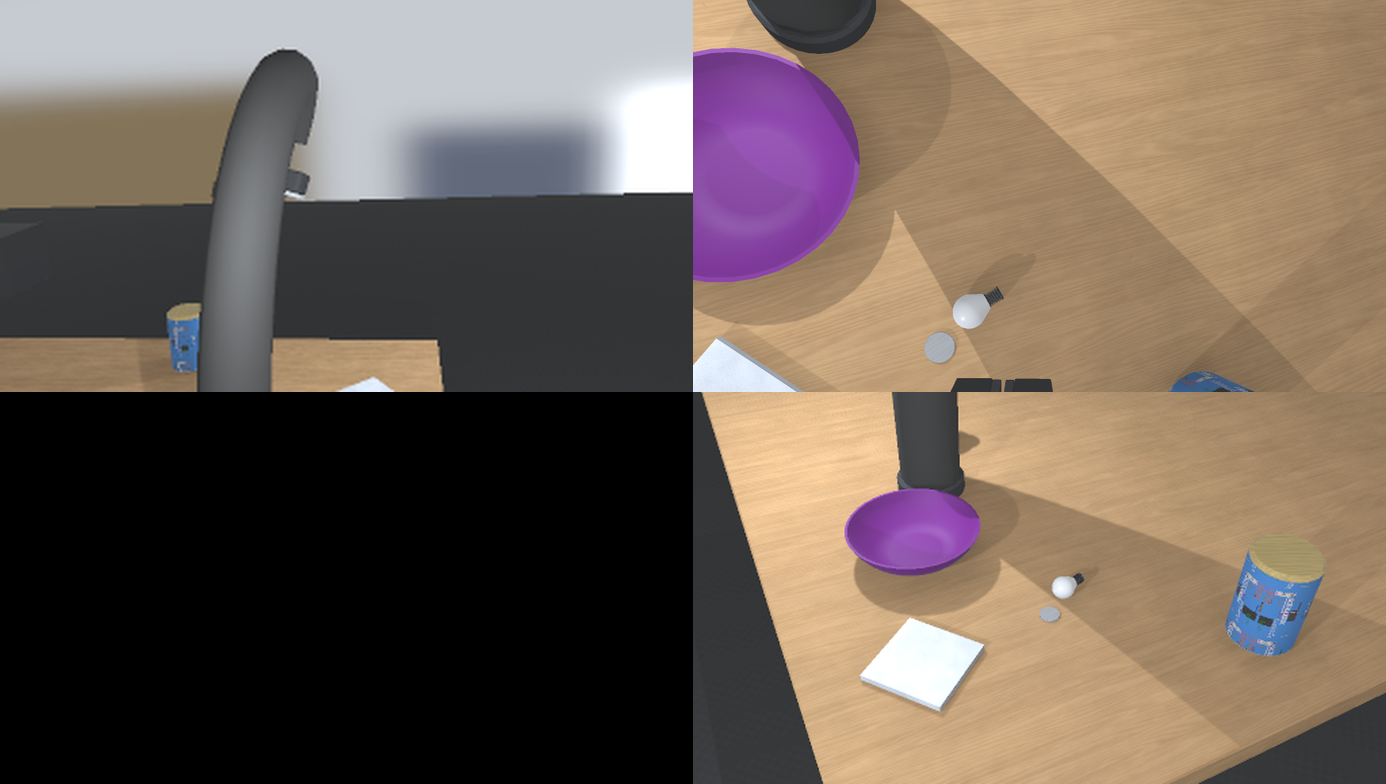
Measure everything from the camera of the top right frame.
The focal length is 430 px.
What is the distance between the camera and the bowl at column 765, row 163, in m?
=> 0.316 m, roughly.
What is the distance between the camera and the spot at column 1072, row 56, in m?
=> 0.385 m, roughly.
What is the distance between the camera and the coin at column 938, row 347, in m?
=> 0.328 m, roughly.
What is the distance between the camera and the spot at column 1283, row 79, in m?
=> 0.431 m, roughly.
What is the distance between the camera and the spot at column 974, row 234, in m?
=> 0.346 m, roughly.
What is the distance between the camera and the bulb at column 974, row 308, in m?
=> 0.316 m, roughly.
